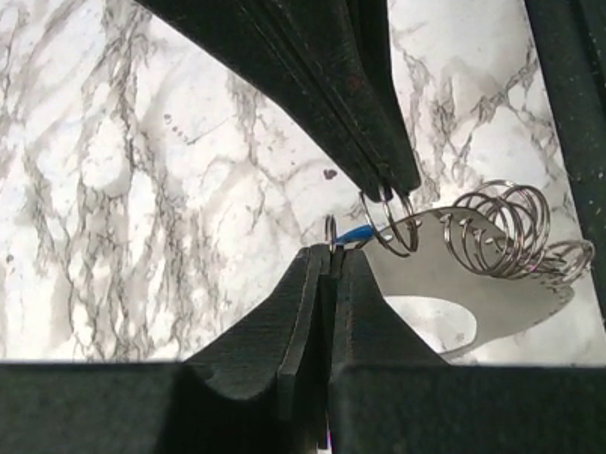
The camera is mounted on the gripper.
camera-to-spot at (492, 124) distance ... 13.3 inches
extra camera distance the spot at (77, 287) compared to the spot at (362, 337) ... 13.9 inches
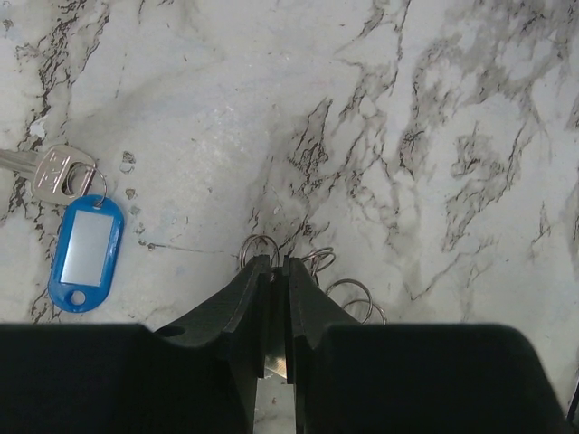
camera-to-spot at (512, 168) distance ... 8.0 inches
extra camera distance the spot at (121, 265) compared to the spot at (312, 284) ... 1.6 inches
